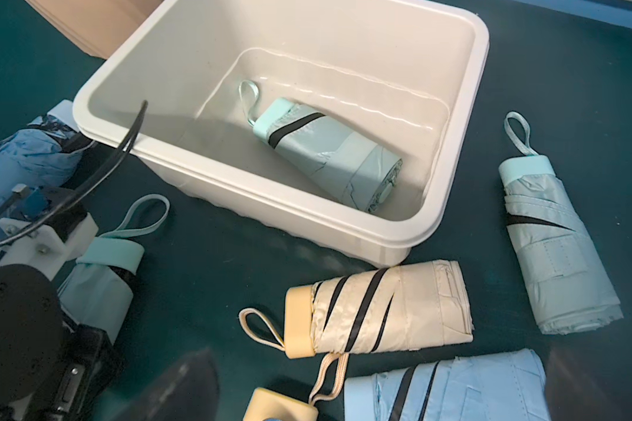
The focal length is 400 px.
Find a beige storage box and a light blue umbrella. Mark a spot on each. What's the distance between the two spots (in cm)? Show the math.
Beige storage box: at (477, 66), depth ~ 34.0 cm
Light blue umbrella: at (453, 408), depth ~ 30.6 cm
Offset in the image plane ~ 25.5 cm
Depth offset = 34.0 - 30.6 = 3.4 cm
Distance = sqrt(offset in the image plane**2 + depth offset**2) = sqrt(25.5**2 + 3.4**2) = 25.7 cm
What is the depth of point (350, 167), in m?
0.404
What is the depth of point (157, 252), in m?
0.403
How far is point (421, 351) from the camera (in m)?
0.353
